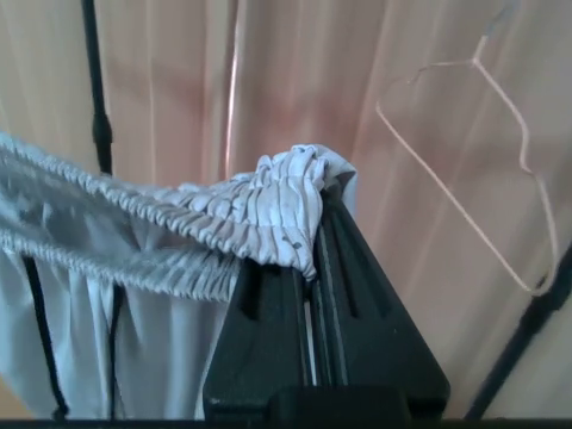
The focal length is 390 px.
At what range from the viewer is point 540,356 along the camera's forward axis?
861 millimetres

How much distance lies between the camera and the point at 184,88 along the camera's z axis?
0.877 metres

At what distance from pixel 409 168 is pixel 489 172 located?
0.460 ft

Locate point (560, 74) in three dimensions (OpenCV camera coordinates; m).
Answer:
(0.425, -0.217, 0.608)

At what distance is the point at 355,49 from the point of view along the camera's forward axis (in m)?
0.701

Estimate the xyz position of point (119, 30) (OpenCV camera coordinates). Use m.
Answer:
(-0.375, -0.416, 0.859)

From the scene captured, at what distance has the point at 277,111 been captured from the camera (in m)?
0.821

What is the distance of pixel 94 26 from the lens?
832mm

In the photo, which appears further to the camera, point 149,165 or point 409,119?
point 149,165

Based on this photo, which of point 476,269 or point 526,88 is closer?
point 526,88

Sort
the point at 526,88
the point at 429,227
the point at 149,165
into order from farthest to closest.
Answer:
the point at 149,165 → the point at 429,227 → the point at 526,88

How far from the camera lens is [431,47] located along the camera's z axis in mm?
654

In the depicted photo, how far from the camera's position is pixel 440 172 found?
2.471 ft

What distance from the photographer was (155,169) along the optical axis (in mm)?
1032

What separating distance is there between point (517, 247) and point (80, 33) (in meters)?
1.076

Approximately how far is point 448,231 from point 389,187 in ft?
0.499

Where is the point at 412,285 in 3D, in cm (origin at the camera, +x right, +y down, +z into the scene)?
(29.3, 16.4, 90.0)

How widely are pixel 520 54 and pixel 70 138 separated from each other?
1.106 m

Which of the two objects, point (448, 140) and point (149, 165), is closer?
point (448, 140)

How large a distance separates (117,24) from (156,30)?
104 mm

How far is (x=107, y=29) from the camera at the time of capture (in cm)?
86.7

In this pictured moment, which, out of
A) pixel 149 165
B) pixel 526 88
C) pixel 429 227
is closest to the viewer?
pixel 526 88

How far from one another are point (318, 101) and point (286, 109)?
0.072m
